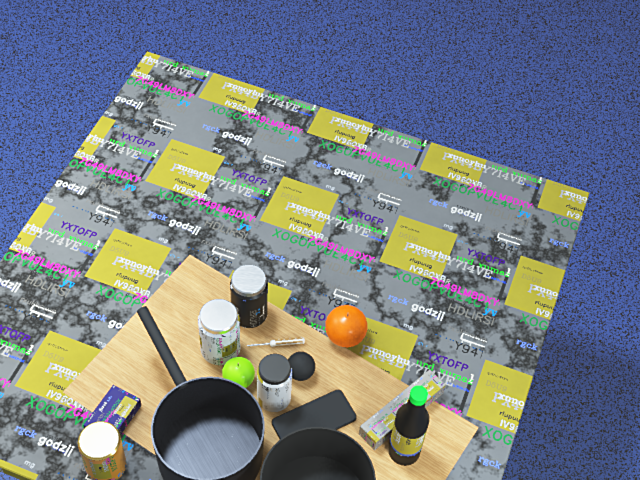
| d(the pot at column 204, row 423, the box at column 385, row 416) | 0.34 m |
| more distant: the box at column 385, row 416 or the point at column 249, row 212 | The point at column 249, row 212 |
| the pot at column 204, row 423 depth estimate | 1.99 m |
| the jar at column 219, row 331 depth from viewpoint | 1.97 m |
| nearer to lens (the can at column 102, row 451 / the point at column 426, row 128) | The can at column 102, row 451 |
